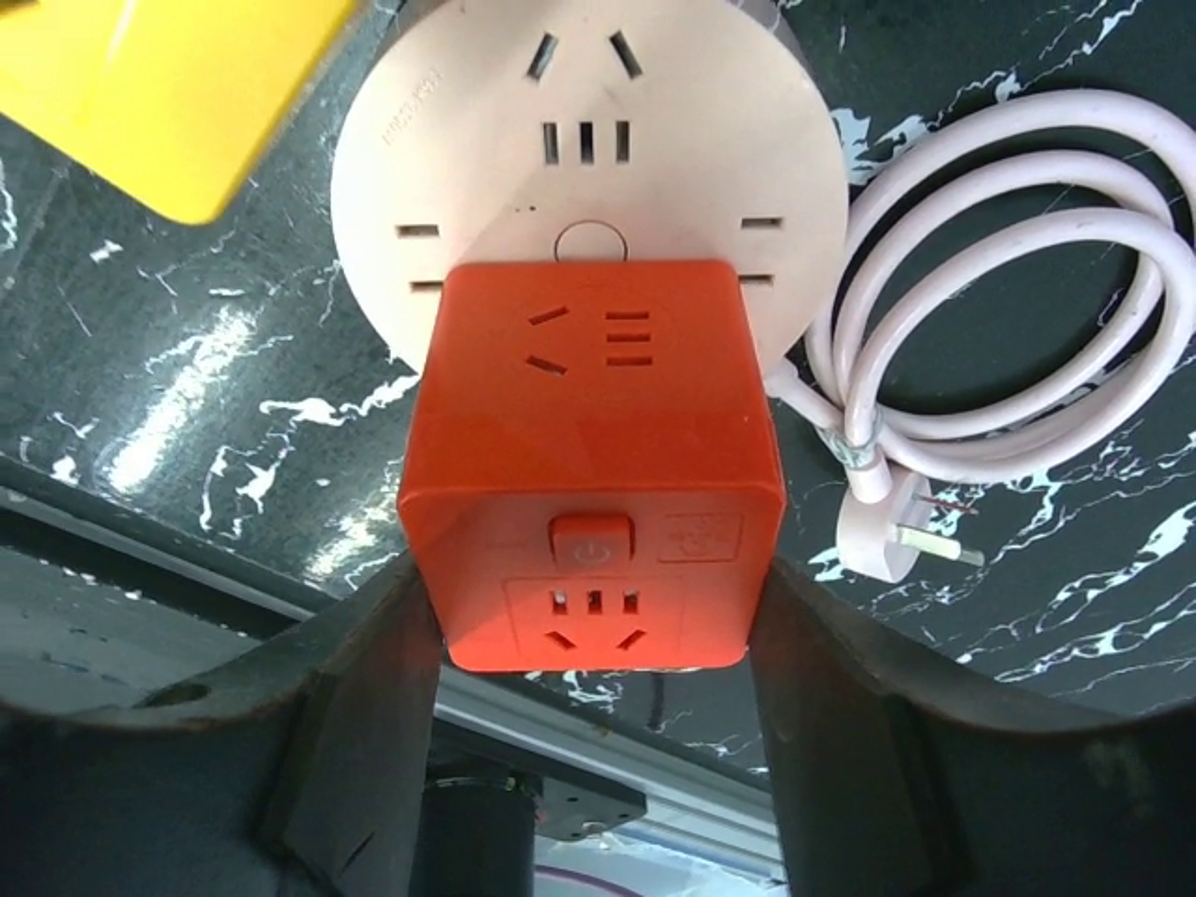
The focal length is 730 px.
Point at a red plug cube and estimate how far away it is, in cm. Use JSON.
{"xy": [595, 449], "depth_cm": 10.5}
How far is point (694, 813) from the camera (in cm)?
44.6
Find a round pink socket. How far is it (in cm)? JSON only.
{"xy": [563, 113], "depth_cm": 11.9}
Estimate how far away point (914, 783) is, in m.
0.06
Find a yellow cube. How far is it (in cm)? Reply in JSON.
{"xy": [150, 77], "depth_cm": 6.7}
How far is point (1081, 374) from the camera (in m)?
0.21
